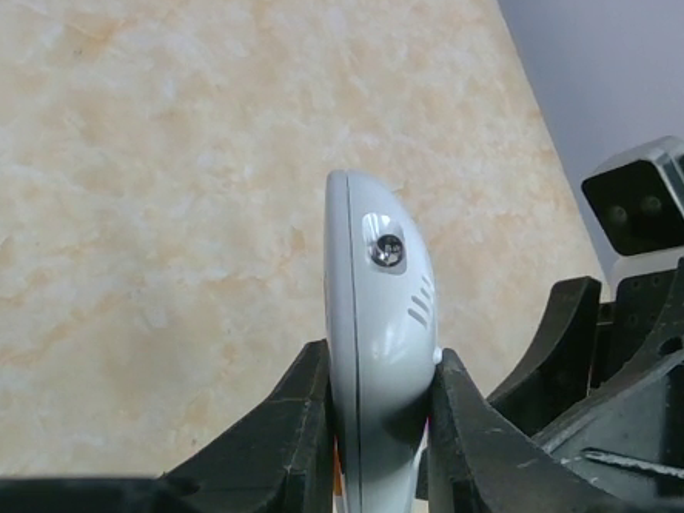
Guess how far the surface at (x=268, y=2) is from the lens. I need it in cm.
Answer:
59.9
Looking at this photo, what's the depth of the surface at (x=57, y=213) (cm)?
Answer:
42.9
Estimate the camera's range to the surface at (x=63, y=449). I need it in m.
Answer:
0.387
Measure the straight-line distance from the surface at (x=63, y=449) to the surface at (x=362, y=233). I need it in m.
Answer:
0.338
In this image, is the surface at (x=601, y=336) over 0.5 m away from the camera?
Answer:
no
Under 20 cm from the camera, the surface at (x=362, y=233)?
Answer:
yes
